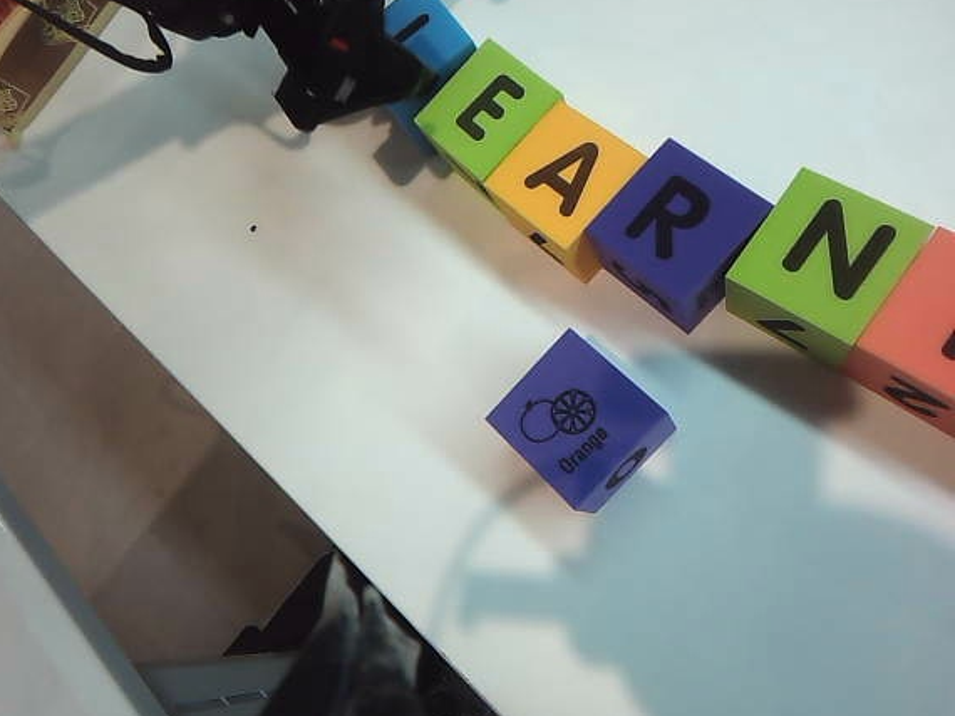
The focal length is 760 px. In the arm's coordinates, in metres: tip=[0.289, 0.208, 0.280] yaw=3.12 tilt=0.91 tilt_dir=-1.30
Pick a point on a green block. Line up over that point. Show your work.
Green block: at (823, 264)
Spot straight below the gripper: (623, 585)
Error right in the picture ≈ 0.086 m
Error up in the picture ≈ 0.117 m
Picture right, in the arm's axes = (cos(yaw), sin(yaw)) = (cos(3.12), sin(3.12)) = (-1.000, 0.022)
Picture up, in the arm's axes = (-sin(yaw), cos(yaw)) = (-0.022, -1.000)
Move = error right × picture right + error up × picture up = 0.086 × (-1.000, 0.022) + 0.117 × (-0.022, -1.000) = (-0.089, -0.115) m
Target = tip + move = (0.289, 0.208) + (-0.089, -0.115) = (0.200, 0.093) m
Length of the move = √((-0.089)² + (-0.115)²) = 0.145 m
Lined up before the move (within 0.02 m)? 0.145 ≥ 0.02, so no
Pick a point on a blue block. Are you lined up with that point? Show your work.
Blue block: at (416, 14)
Spot straight below the gripper: (623, 585)
Error right in the picture ≈ -0.076 m
Error up in the picture ≈ 0.259 m
Picture right, in the arm's axes = (cos(yaw), sin(yaw)) = (cos(3.12), sin(3.12)) = (-1.000, 0.022)
Picture up, in the arm's axes = (-sin(yaw), cos(yaw)) = (-0.022, -1.000)
Move = error right × picture right + error up × picture up = -0.076 × (-1.000, 0.022) + 0.259 × (-0.022, -1.000) = (0.070, -0.261) m
Target = tip + move = (0.289, 0.208) + (0.070, -0.261) = (0.359, -0.053) m
Length of the move = √(0.070² + (-0.261)²) = 0.270 m
Lined up (within 0.02 m)? 0.270 ≥ 0.02, so no
